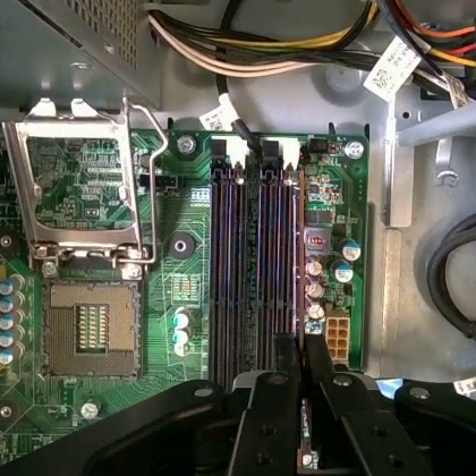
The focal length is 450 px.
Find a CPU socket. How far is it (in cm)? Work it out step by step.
Position in the image: (87, 323)
Edges: (44, 328), (138, 330)
Size in the image = sqrt((138 - 44)**2 + (330 - 328)**2) = 94 px
True size ~ 4.1 cm
Distance = focal length * true size / size in the image = 450 * 4.1 / 94 = 19.6 cm
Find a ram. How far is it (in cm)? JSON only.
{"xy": [300, 262], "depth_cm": 18.9}
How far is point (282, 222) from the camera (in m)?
0.189
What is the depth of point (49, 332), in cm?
19.3
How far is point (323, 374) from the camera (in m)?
0.123
